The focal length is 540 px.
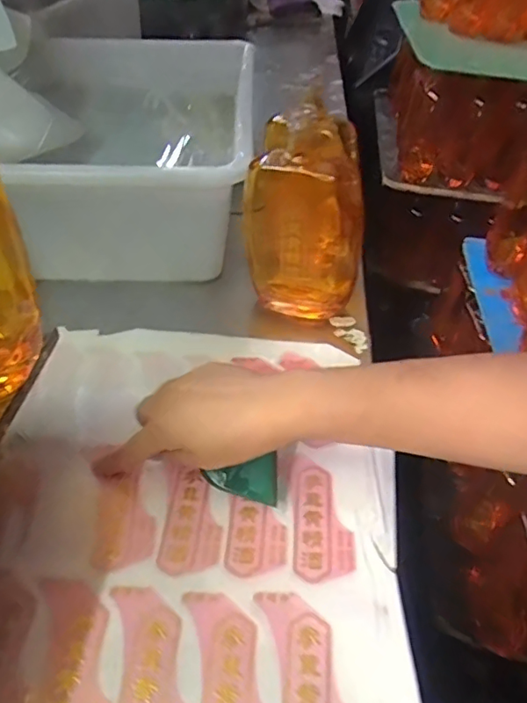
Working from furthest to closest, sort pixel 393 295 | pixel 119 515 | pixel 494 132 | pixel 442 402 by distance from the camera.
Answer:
pixel 393 295 → pixel 494 132 → pixel 119 515 → pixel 442 402

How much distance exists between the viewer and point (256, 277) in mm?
570

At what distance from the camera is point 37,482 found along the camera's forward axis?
41.1 cm

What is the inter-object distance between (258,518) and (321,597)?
0.070 m

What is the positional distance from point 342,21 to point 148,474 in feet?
7.116

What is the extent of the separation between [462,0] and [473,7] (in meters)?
0.033

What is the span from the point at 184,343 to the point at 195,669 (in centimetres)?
28.4

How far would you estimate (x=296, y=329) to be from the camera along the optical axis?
589 mm

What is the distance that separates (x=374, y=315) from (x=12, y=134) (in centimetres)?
85.6

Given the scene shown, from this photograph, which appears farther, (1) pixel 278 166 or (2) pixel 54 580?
(1) pixel 278 166

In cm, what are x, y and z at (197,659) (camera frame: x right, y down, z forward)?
(-4.0, 18.5, 32.5)

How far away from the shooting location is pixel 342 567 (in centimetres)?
36.1

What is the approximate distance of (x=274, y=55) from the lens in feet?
5.211

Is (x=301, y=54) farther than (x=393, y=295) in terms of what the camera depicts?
Yes

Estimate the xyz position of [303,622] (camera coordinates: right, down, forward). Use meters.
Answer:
(0.025, 0.168, 0.336)

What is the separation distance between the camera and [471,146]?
39.49 inches

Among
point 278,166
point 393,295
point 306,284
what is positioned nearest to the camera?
point 278,166

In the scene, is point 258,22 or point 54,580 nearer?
point 54,580

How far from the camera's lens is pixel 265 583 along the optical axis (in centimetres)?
35.5

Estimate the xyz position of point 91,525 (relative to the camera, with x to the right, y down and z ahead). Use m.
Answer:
(-0.122, 0.124, 0.385)

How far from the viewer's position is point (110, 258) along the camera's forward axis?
57.9cm

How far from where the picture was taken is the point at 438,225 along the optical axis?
3.697 feet

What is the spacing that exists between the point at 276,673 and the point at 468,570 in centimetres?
42.6
